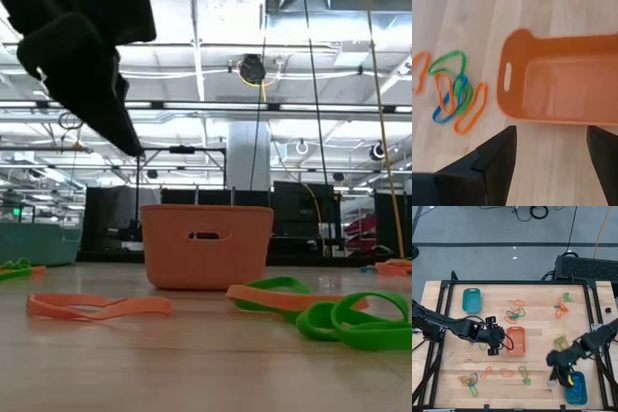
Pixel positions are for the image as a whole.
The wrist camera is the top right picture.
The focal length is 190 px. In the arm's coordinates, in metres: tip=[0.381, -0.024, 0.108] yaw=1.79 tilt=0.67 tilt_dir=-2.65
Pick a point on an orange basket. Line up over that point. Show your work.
Orange basket: at (580, 77)
Going straight down, the gripper lands at: (565, 148)
Offset right in the picture: about 0.024 m
Offset up in the picture: about 0.084 m
Picture right, in the arm's axes = (cos(yaw), sin(yaw)) = (cos(1.79), sin(1.79)) = (-0.217, 0.976)
Picture up, in the arm's axes = (-sin(yaw), cos(yaw)) = (-0.976, -0.217)
Move = offset right * picture right + offset up * picture up = 0.024 * (-0.217, 0.976) + 0.084 * (-0.976, -0.217) = (-0.087, 0.005) m
Target = tip + move = (0.381, -0.024) + (-0.087, 0.005) = (0.294, -0.019) m
Length of the move = sqrt((-0.087)^2 + 0.005^2) = 0.087 m
Lined up before moving (within 0.02 m)? 0.087 >= 0.02, so no
